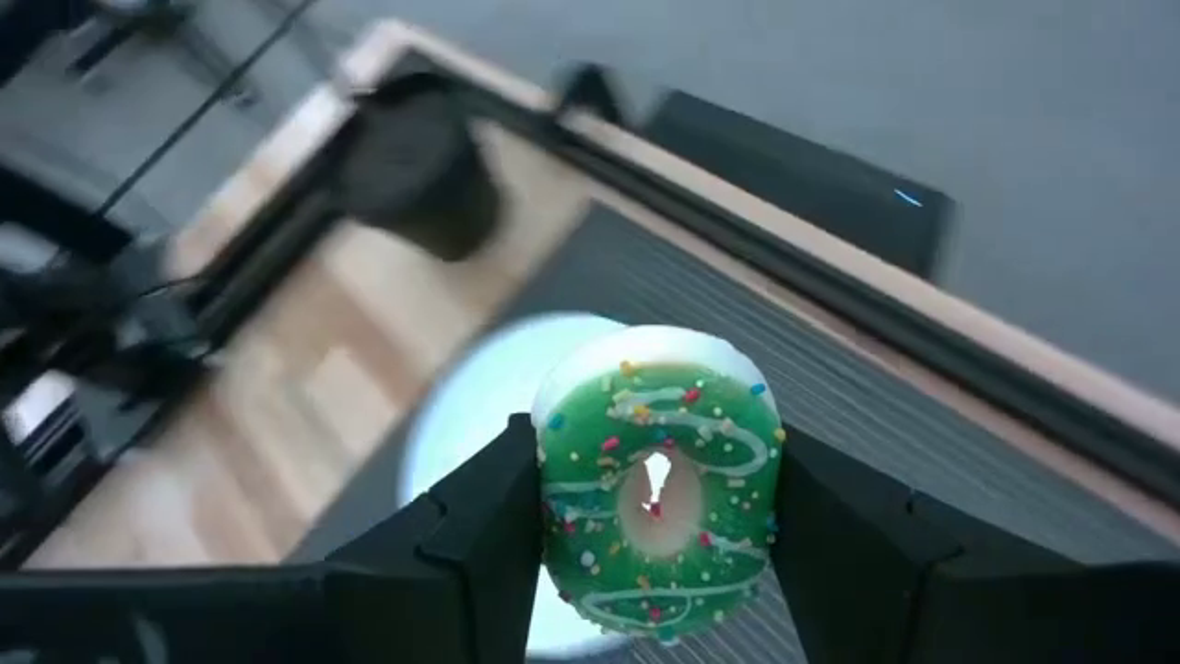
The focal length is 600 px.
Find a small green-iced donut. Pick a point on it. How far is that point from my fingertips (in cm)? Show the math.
Where the fingertips would meet: pixel (653, 439), depth ≈ 10.9 cm
Small green-iced donut: pixel (657, 393), depth ≈ 8.5 cm
Forward = object depth - fingertip depth = 8.5 - 10.9 = -2.4 cm
Right of the fingertips ≈ -0.2 cm
Down from the fingertips ≈ -1.1 cm
Distance = √(forward² + right² + down²) = √((-2.4)² + (-0.2)² + (-1.1)²) = 2.6 cm
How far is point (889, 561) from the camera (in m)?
0.064
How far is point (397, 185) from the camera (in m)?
0.380
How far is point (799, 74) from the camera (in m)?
0.525
